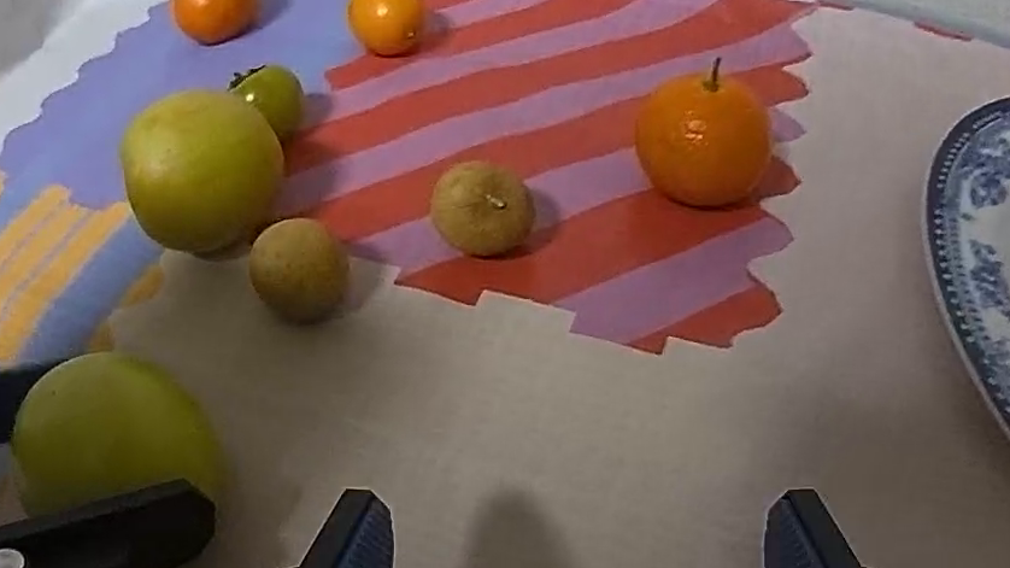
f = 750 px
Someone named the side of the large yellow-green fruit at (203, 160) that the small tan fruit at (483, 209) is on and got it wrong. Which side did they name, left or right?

Left

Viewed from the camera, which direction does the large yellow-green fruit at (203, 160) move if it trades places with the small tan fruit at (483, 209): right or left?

Right

